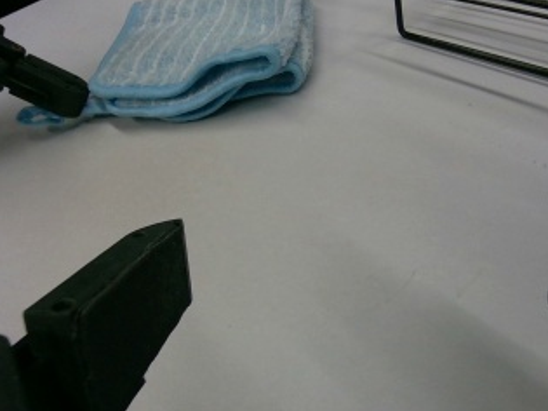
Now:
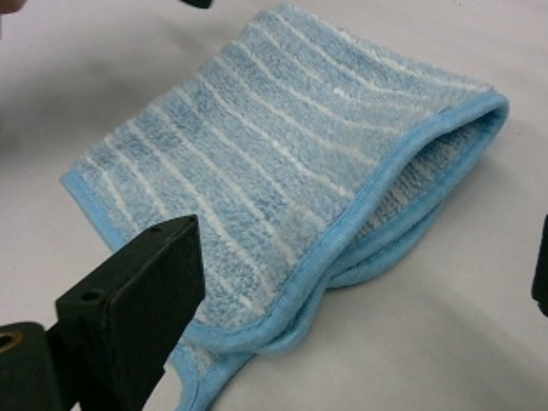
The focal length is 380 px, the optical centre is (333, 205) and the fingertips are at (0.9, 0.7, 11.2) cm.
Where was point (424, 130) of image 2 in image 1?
[212, 59]
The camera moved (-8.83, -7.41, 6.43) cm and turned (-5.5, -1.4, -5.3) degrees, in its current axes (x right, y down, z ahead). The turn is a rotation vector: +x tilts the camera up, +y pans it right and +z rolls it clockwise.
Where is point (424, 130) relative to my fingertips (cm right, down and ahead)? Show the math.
Same point in image 1: (212, 59)
Lens distortion: small
Without the rotation = (212, 59) rotated by (5.5, 1.4, 5.3) degrees = (233, 6)
Shift in x = 233 - 424 = -191 px
Pixels from centre = 233 - 333 = -100 px
Depth = (focal length * move right - pixels from centre * move ahead) / shift = (380 * (-8.83) - (-100) * 6.43) / (-191) = (-3355.4 - (-643)) / (-191) = -2712.4 / (-191) = 14.2 cm
Right of the camera = (x - centre x) * depth / focal length = (424 - 333) * 14.2 / 380 = 3.4 cm
Down from the camera = (y - centre y) * depth / focal length = (130 - 205) * 14.2 / 380 = -2.8 cm
From the fingertips = (right, down, depth) - fingertips = (3.4, -2.8, 14.2) - (0.9, 0.7, 11.2) = (2.5, -3.5, 3.0) cm
Would closing now pinch that exact spot? no
